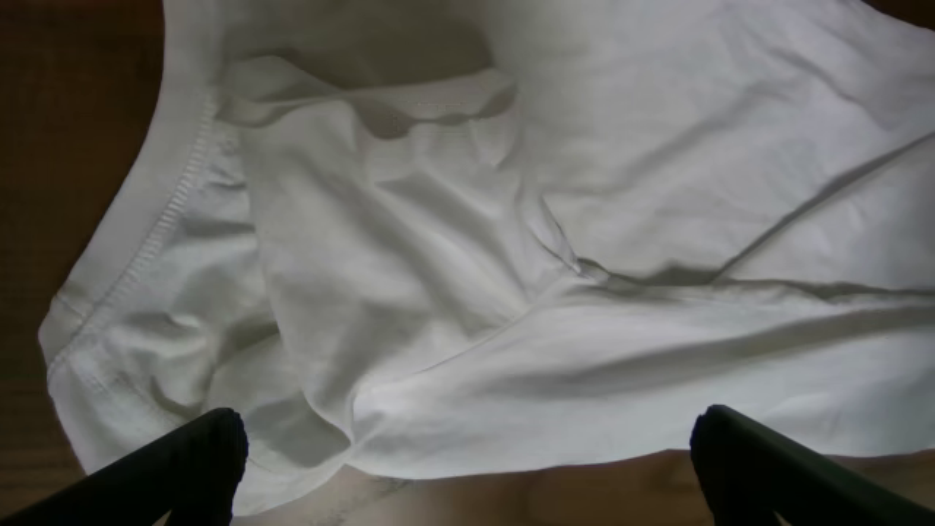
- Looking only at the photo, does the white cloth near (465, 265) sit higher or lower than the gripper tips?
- higher
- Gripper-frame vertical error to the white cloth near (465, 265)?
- down 2.9 centimetres
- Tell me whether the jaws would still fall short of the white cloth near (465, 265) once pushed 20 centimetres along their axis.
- no
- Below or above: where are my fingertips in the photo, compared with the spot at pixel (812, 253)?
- below
